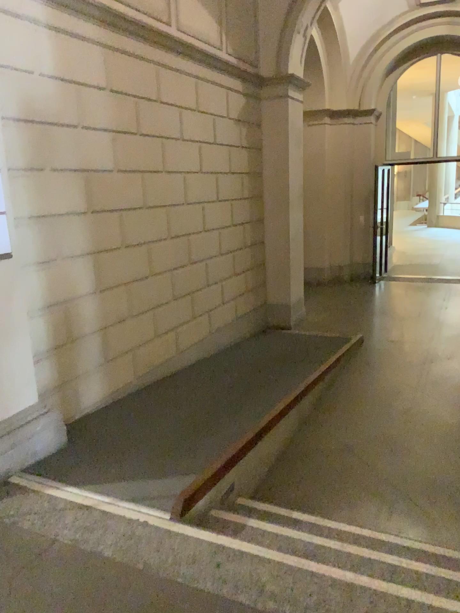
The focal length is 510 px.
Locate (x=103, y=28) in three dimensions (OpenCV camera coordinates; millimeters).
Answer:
(-898, -1937, 3580)

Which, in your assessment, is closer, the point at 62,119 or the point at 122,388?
the point at 62,119

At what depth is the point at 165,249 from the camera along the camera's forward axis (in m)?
4.46

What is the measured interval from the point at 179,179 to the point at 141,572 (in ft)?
11.1

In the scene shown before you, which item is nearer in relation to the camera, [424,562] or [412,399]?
[424,562]

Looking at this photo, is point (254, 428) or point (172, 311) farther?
point (172, 311)

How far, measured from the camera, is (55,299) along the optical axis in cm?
329

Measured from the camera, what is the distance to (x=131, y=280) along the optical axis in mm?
4043

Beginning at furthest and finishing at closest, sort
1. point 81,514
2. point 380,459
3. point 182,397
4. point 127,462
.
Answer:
point 182,397 → point 380,459 → point 127,462 → point 81,514

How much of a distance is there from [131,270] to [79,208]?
731 mm

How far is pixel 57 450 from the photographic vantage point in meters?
3.02

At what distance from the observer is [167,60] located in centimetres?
434

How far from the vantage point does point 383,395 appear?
14.8 feet

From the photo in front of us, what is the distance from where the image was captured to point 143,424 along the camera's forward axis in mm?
3449

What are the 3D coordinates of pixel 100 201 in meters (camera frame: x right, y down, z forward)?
(-0.93, -0.74, 3.66)

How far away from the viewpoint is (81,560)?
6.91 feet

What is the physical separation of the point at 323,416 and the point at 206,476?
5.95 feet

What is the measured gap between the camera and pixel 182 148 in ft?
15.2

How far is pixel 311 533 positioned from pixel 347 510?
579mm

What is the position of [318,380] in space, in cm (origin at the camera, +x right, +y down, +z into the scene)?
(77, 67, 448)

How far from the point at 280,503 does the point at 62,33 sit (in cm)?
320

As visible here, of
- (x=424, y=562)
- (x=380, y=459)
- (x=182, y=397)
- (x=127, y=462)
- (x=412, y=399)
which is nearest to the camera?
(x=424, y=562)

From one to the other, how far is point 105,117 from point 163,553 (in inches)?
114
